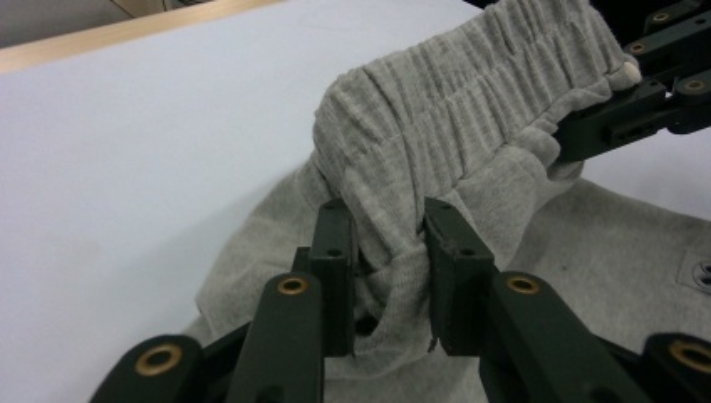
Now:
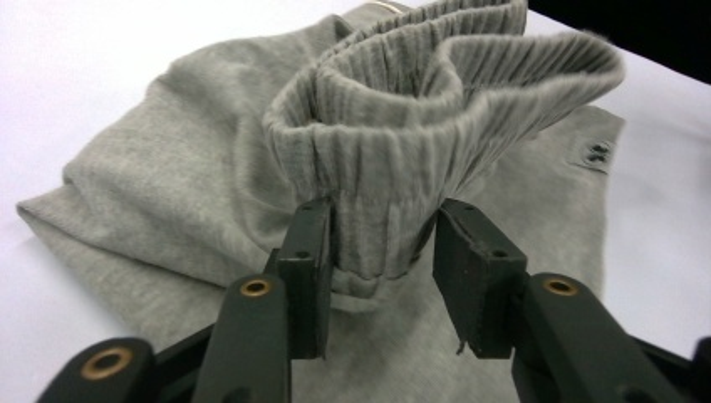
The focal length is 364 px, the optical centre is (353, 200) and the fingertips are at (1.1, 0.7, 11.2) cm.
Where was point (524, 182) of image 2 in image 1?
[631, 309]
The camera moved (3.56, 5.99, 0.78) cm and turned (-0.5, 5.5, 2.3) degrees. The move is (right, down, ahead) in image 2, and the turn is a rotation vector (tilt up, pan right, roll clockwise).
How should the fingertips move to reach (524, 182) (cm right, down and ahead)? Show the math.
Same point in image 1: (631, 309)
Lens distortion: small
Without the rotation = (631, 309) rotated by (0.5, -5.5, -2.3) degrees = (582, 289)
Shift in y = 289 − 182 = 107 px
Pixels from centre = 289 − 200 = 89 px
Depth = (focal length × move down − pixels from centre × move ahead) / shift = (364 × 5.99 − 89 × 0.78) / 107 = (2180.36 − 69.42) / 107 = 2110.94 / 107 = 19.7 cm
Right of the camera = (x − centre x) × depth / focal length = (524 − 353) × 19.7 / 364 = 9.3 cm
Down from the camera = (y − centre y) × depth / focal length = (182 − 200) × 19.7 / 364 = -1.0 cm
Offset = (right, down, depth) − fingertips = (9.3, -1.0, 19.7) − (1.1, 0.7, 11.2) = (8.2, -1.7, 8.5) cm
Between the fingers? no
